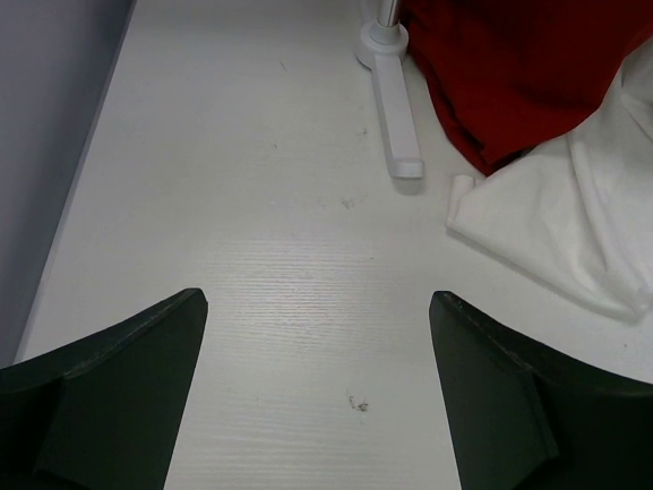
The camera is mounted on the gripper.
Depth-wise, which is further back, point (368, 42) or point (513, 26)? point (368, 42)
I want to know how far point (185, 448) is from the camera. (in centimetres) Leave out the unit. 34.1
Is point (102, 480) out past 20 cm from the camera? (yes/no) no
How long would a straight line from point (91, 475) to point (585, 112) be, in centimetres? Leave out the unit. 42.4
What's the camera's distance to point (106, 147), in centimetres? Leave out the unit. 46.2
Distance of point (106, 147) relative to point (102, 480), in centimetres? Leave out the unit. 44.6
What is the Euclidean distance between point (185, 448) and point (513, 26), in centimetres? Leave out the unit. 47.3
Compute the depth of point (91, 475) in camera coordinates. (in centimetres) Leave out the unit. 8.1
